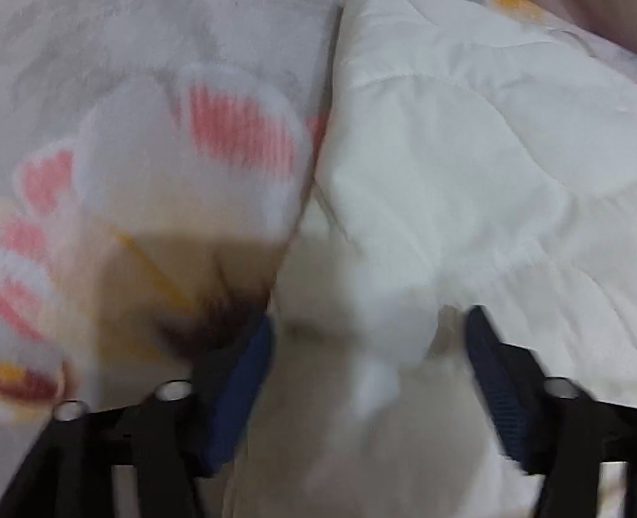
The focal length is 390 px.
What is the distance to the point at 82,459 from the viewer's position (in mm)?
60

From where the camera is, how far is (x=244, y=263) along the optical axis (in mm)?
150

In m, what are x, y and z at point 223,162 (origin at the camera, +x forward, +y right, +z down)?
(0.162, -0.042, -0.041)

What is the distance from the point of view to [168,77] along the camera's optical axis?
16.8 cm

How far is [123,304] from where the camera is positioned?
13.2cm

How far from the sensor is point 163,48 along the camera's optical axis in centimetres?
17.3

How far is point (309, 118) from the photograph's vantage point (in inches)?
7.04

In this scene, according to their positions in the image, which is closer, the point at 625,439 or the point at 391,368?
the point at 625,439

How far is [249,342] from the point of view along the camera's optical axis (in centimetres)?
9.5

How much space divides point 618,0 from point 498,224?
0.305 meters

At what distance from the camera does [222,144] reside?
6.48 inches

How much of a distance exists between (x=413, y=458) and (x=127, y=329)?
113 millimetres

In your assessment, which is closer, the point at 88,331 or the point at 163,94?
the point at 88,331

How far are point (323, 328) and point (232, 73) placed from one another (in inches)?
5.19

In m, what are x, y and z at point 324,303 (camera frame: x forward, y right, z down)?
(0.137, 0.002, 0.016)

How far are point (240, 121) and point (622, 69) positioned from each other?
385 millimetres

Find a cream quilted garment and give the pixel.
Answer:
(544, 181)

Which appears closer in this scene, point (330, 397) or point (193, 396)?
point (193, 396)
